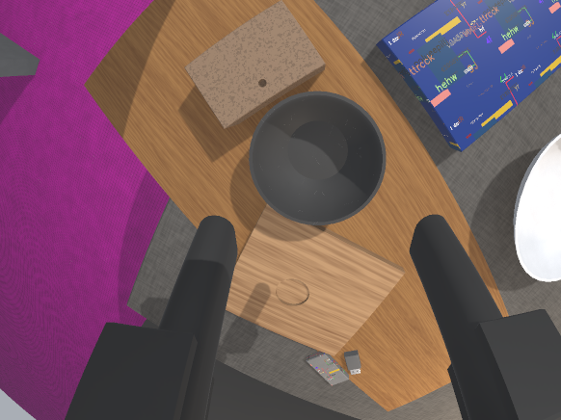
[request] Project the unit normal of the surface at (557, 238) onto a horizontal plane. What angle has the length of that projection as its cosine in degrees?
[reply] 54°
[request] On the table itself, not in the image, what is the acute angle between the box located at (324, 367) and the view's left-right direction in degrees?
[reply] 54°
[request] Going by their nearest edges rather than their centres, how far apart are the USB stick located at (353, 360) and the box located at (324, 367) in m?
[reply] 0.005 metres
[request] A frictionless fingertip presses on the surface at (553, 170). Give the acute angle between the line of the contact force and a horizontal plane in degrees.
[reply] 89°
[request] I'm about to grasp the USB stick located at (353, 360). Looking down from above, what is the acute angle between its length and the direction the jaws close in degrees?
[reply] 75°
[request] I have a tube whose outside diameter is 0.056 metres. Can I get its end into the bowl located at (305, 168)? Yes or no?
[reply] Yes
